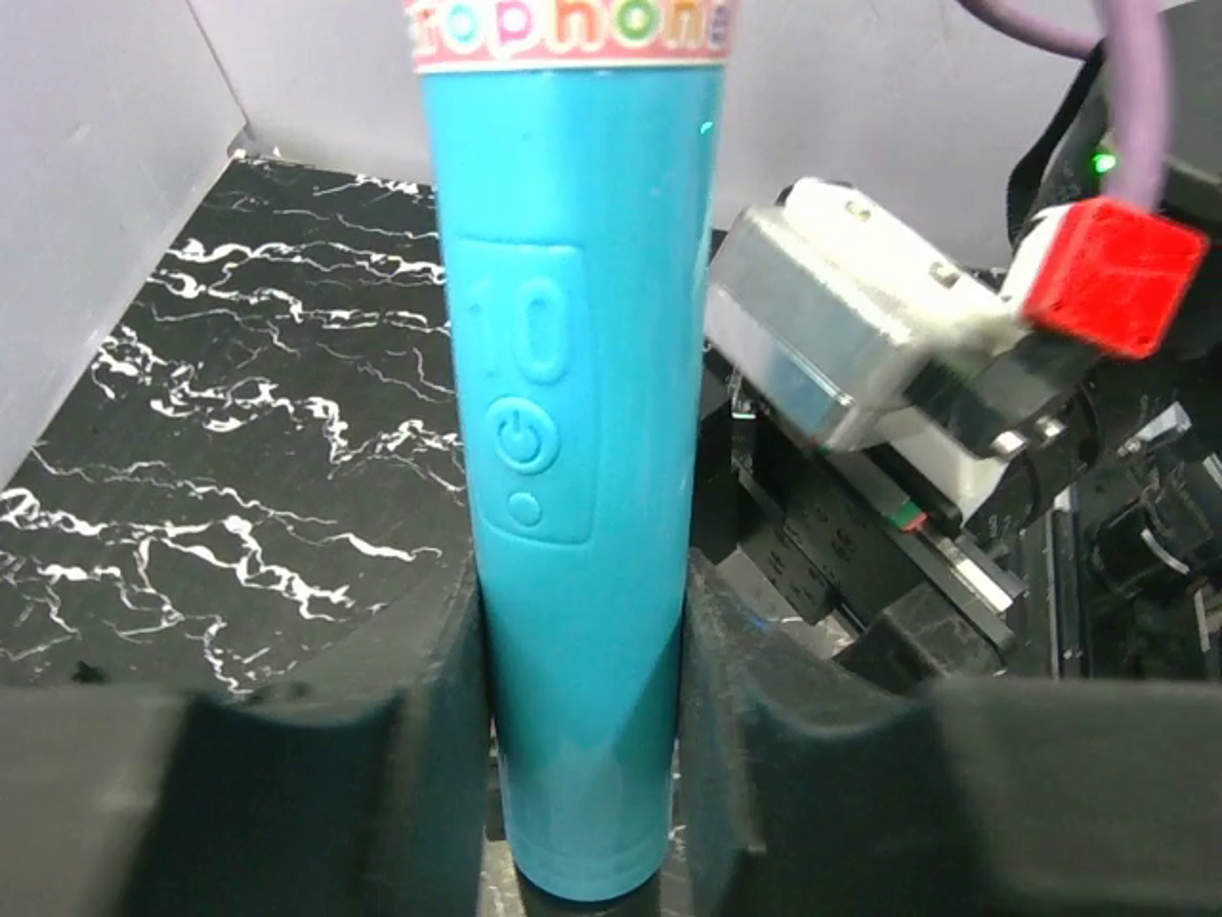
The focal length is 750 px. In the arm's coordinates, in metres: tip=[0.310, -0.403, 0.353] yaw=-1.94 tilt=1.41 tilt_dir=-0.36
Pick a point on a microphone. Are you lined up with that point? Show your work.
Microphone: at (573, 478)
Going straight down, the gripper lands at: (587, 555)
Offset right in the picture ≈ 0.000 m
Offset up in the picture ≈ -0.014 m (measured parallel to the ground, though from here the point appears above the landing spot)
Picture right, in the arm's axes = (cos(yaw), sin(yaw)) = (cos(-1.94), sin(-1.94)) = (-0.361, -0.933)
Picture up, in the arm's axes = (-sin(yaw), cos(yaw)) = (0.933, -0.361)
Move = offset right × picture right + offset up × picture up = 0.000 × (-0.361, -0.933) + (-0.014) × (0.933, -0.361) = (-0.013, 0.005) m
Goal = tip + move = (0.310, -0.403) + (-0.013, 0.005) = (0.297, -0.398) m
Distance to move = √((-0.013)² + 0.005²) = 0.014 m
Lined up (within 0.02 m)? 0.014 < 0.02, so yes
